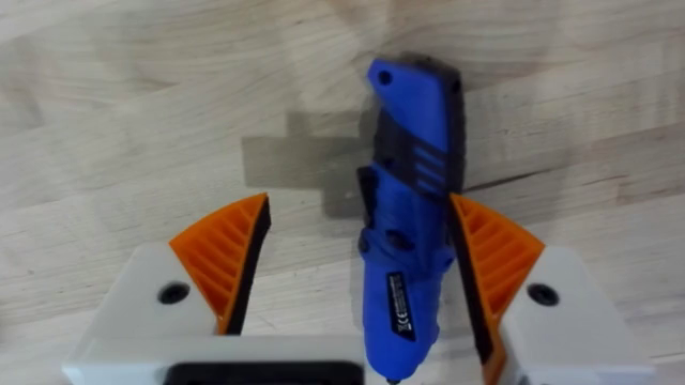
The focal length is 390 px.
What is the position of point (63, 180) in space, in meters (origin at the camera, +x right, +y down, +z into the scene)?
(-0.151, -0.004, 0.208)

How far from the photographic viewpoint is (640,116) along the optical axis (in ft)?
0.579

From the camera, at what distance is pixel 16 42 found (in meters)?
0.174

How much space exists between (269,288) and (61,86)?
0.493ft

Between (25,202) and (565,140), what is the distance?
0.932 feet

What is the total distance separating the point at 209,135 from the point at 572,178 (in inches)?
7.08

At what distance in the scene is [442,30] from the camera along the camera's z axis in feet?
0.536

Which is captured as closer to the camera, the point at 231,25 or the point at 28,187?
the point at 231,25

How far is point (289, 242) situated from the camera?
0.222 meters

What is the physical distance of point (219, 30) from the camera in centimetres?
16.8

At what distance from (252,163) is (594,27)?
163 mm

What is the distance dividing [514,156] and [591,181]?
0.042 m

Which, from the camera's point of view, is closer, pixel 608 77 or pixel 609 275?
pixel 608 77

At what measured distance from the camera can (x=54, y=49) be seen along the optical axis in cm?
17.5

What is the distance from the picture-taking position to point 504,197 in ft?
0.656

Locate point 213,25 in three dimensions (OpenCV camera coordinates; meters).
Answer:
(-0.057, -0.069, 0.167)

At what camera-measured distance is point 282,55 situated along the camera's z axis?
17.2 cm

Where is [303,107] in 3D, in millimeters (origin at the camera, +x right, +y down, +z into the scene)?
(-20, -37, 183)

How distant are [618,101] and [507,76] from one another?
51mm

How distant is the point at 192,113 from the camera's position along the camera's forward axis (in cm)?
18.7

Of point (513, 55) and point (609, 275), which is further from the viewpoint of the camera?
point (609, 275)
